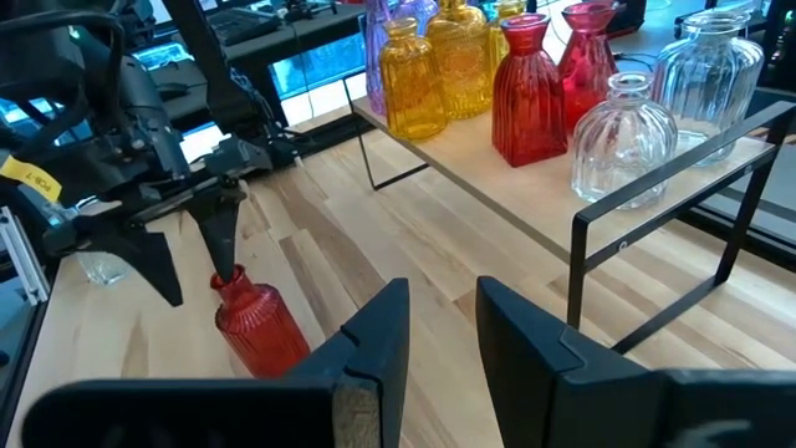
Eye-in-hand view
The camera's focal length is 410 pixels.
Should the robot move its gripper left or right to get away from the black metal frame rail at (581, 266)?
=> left
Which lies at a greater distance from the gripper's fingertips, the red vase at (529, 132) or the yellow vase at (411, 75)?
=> the yellow vase
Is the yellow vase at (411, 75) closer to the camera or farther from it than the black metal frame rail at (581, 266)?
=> farther
